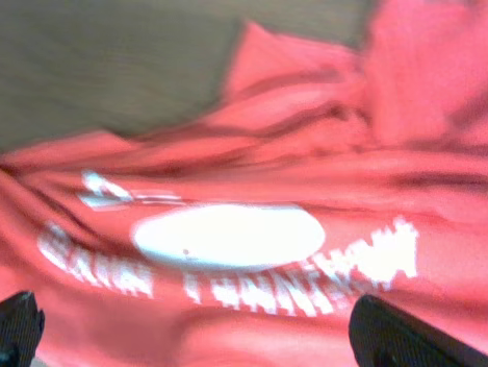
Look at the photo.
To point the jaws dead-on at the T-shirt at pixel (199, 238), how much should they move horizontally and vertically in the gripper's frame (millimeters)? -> right by 3 mm, then down by 82 mm
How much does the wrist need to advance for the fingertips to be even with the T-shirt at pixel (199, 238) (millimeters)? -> 162 mm
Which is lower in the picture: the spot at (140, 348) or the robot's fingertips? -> the spot at (140, 348)
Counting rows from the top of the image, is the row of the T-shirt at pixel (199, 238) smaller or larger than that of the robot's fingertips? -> smaller
